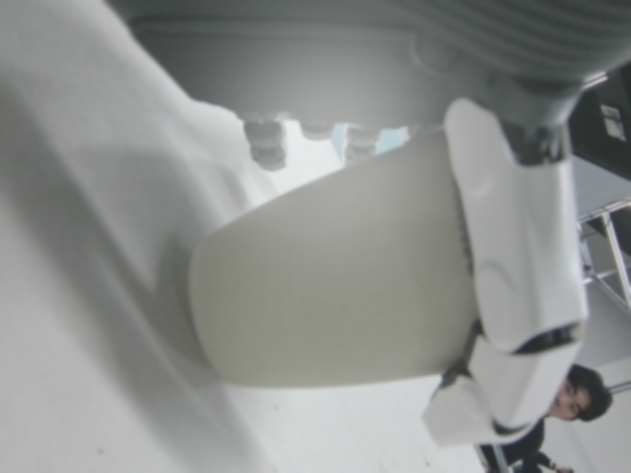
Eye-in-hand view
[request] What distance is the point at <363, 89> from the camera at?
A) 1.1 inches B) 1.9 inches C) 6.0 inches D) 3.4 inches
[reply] D)
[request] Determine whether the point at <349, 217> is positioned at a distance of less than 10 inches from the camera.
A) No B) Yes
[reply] B)
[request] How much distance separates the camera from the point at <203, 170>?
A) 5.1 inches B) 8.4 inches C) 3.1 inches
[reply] B)
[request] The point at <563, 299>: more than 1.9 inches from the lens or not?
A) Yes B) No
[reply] A)
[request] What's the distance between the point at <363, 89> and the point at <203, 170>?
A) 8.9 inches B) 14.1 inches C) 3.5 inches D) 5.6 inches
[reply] D)
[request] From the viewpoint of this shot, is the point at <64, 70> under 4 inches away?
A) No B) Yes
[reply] A)
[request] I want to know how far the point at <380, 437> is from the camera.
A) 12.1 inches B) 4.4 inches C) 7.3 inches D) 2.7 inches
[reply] A)
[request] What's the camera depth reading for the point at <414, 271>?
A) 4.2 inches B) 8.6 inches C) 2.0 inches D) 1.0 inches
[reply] A)
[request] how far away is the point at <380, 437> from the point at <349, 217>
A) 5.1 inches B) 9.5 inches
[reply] B)
